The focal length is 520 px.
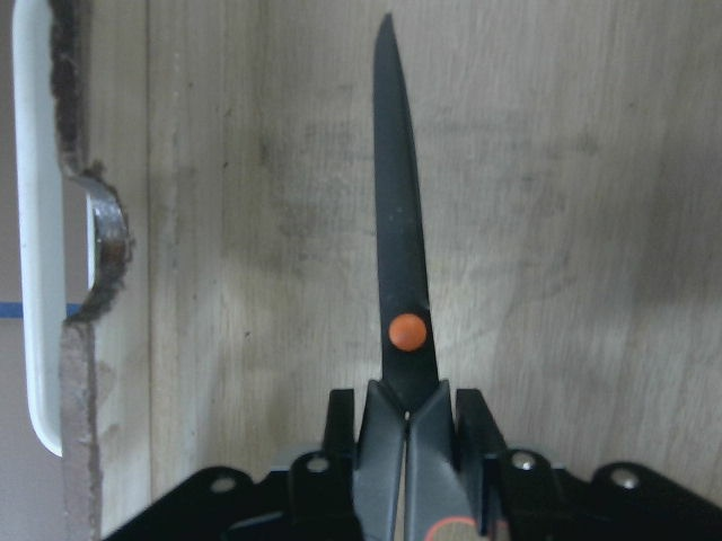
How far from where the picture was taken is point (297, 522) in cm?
9.0

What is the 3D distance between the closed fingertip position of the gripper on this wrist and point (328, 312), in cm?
6.3

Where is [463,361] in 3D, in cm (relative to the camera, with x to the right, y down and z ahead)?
(3.6, 3.5, 19.5)

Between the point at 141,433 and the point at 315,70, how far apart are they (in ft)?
0.449

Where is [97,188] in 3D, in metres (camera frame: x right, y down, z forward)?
(-0.074, -0.022, 0.143)

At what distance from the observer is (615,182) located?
0.601ft

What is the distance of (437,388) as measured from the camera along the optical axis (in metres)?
0.143

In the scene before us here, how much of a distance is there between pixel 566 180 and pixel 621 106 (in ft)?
0.100

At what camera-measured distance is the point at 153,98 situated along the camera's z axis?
0.514ft

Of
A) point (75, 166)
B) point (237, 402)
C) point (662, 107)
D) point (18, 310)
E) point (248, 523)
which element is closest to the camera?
point (248, 523)

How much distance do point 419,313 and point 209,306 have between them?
0.089m

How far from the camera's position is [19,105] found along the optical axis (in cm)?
16.6

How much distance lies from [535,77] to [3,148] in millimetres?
300

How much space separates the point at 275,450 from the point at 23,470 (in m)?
0.228

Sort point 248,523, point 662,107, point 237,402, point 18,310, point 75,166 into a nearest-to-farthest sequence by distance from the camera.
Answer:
point 248,523, point 75,166, point 662,107, point 237,402, point 18,310

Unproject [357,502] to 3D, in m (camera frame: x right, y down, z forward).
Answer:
(-0.002, 0.063, 0.140)

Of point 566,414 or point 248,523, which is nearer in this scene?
point 248,523

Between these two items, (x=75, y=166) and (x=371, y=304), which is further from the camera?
(x=371, y=304)

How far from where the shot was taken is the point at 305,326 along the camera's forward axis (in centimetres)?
20.2

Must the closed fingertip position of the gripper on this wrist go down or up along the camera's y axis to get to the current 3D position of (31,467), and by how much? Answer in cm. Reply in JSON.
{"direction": "down", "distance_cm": 6.8}

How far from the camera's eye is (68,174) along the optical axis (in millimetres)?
137

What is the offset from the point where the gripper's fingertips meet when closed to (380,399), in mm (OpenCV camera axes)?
(-8, -23, -20)

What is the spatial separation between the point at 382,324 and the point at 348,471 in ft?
0.131

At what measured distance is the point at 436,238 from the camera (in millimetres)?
191

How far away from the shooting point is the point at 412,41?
0.601 feet

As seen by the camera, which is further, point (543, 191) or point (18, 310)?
point (18, 310)

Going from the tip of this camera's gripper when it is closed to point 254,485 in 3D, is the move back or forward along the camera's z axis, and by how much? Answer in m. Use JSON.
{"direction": "back", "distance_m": 0.048}
